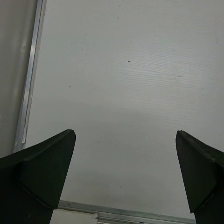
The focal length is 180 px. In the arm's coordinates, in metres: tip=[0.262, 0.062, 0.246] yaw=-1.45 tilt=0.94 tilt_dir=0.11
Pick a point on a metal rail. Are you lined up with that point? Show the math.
Metal rail: at (29, 79)
Where the gripper would land if it went straight down: (128, 127)
Gap right in the image ≈ -0.215 m
Gap up in the image ≈ 0.104 m
Image right, in the arm's axes = (cos(yaw), sin(yaw)) = (cos(-1.45), sin(-1.45)) = (0.121, -0.993)
Image up, in the arm's axes = (-sin(yaw), cos(yaw)) = (0.993, 0.121)
Move = gap right × image right + gap up × image up = -0.215 × (0.121, -0.993) + 0.104 × (0.993, 0.121) = (0.077, 0.226) m
Goal = tip + move = (0.262, 0.062) + (0.077, 0.226) = (0.339, 0.288) m
Length of the move = √(0.077² + 0.226²) = 0.239 m
Lined up (within 0.02 m)? 0.239 ≥ 0.02, so no
